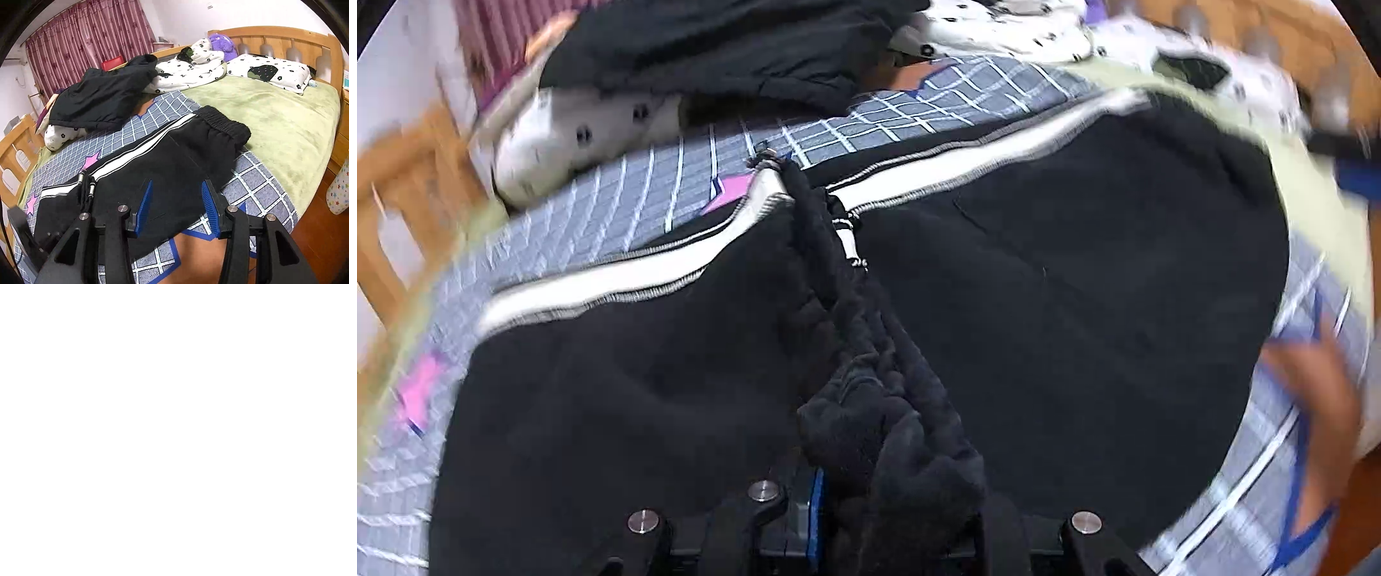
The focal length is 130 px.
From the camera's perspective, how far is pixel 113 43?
159.0 cm

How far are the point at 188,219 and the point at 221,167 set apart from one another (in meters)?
0.098

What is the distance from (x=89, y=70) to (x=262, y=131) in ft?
2.717

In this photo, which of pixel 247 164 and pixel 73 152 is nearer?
pixel 247 164

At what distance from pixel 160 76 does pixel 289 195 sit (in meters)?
0.767

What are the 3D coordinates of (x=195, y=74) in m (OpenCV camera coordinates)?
(0.109, -0.456, 0.735)

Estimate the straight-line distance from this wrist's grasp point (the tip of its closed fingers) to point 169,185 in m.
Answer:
0.107

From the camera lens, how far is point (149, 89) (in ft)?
2.178

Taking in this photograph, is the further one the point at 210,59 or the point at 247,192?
the point at 210,59

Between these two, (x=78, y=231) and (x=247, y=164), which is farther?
(x=247, y=164)

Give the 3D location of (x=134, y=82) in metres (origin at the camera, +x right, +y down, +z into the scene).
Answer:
(-0.183, -0.284, 0.508)

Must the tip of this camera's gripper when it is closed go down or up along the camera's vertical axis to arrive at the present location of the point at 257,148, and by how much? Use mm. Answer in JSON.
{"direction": "up", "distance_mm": 37}

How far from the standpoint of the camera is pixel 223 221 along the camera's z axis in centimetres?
6.9

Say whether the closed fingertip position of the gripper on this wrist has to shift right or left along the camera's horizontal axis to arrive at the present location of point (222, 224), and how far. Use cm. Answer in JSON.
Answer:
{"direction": "right", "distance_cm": 2.5}

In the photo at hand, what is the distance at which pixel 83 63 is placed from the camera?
152.2cm

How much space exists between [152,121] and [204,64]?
26.24 inches

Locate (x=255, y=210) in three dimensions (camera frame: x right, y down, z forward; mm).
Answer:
(116, 92, 161)

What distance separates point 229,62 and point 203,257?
1.088 metres

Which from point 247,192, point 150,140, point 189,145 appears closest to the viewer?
point 247,192

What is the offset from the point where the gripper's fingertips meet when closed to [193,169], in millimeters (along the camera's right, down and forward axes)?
(28, 0, 102)

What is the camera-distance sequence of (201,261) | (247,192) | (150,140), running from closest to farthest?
(201,261), (247,192), (150,140)

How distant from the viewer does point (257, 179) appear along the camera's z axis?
0.644 feet

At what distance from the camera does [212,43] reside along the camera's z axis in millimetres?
889

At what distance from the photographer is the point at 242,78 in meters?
0.648

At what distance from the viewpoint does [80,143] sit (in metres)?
0.521

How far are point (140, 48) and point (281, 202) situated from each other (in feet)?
8.802

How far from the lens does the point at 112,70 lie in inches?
22.53
